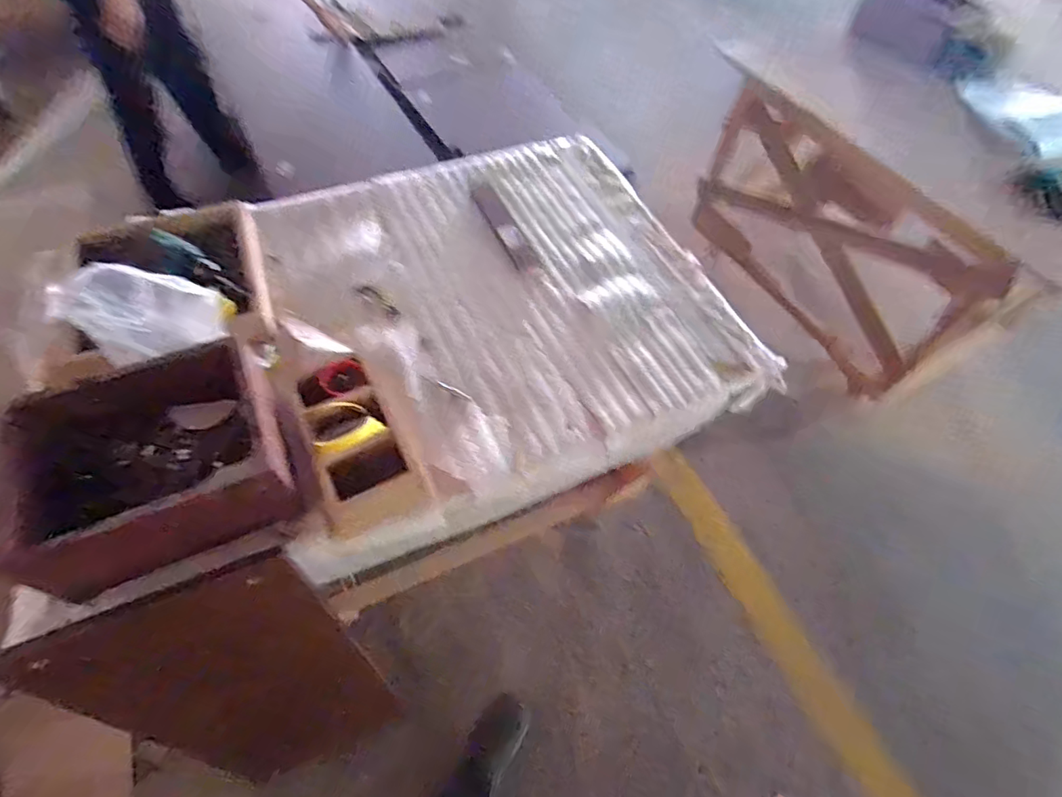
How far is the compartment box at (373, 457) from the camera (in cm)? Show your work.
Endpoints: (324, 364), (387, 522)
Real size: about 26.8 cm
Size in pixels = sqrt((387 - 324)^2 + (522 - 364)^2) = 170 px
Focal length: about 540 px
Distance from the camera = focal length * real size / size in pixels = 540 * 26.8 / 170 = 85.1 cm
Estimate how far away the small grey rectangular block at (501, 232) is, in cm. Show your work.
Endpoints: (475, 182), (532, 270)
Real size: about 23.3 cm
Size in pixels = sqrt((532 - 475)^2 + (270 - 182)^2) = 105 px
Distance from the camera = focal length * real size / size in pixels = 540 * 23.3 / 105 = 119.8 cm
